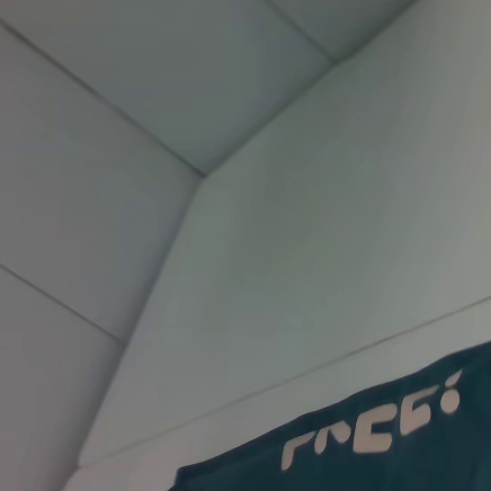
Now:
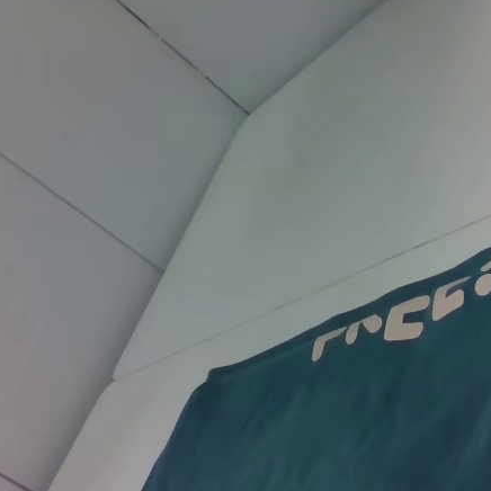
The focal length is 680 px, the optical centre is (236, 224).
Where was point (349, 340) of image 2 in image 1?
[318, 449]
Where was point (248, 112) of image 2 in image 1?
[204, 174]
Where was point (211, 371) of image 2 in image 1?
[179, 470]
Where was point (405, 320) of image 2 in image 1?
[374, 430]
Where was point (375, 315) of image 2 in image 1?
[343, 422]
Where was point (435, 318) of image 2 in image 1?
[403, 431]
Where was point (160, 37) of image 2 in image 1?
[112, 105]
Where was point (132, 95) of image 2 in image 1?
[85, 165]
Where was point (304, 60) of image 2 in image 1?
[257, 124]
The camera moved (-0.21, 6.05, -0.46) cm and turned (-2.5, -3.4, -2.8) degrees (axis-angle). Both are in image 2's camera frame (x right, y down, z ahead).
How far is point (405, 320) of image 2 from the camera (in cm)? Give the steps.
Match in image 1: (374, 430)
Lens distortion: small
Without the rotation = (374, 430) rotated by (2.5, 3.4, 2.8) degrees = (405, 408)
Disparity in y = 408 - 320 = 88 px
Pixels from centre = 408 - 224 = 184 px
Depth = (focal length · move down - pixels from centre · move ahead) / disparity = (680 · 6.05 - 184 · (-0.46)) / 88 = (4114 - (-84.64)) / 88 = 4198.64 / 88 = 47.7 cm
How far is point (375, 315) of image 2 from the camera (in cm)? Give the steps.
Match in image 1: (343, 422)
Lens distortion: small
Without the rotation = (343, 422) rotated by (2.5, 3.4, 2.8) degrees = (374, 398)
Disparity in y = 398 - 315 = 83 px
Pixels from centre = 398 - 224 = 174 px
Depth = (focal length · move down - pixels from centre · move ahead) / disparity = (680 · 6.05 - 174 · (-0.46)) / 83 = (4114 - (-80.04)) / 83 = 4194.04 / 83 = 50.5 cm
